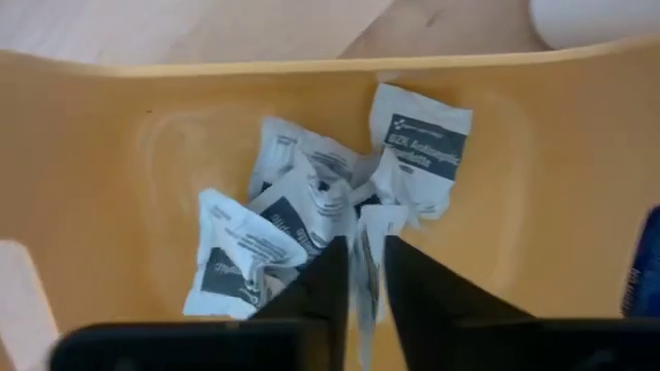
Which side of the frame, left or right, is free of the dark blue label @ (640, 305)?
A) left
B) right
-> A)
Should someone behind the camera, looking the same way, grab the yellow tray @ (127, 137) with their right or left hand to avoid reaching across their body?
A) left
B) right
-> A)
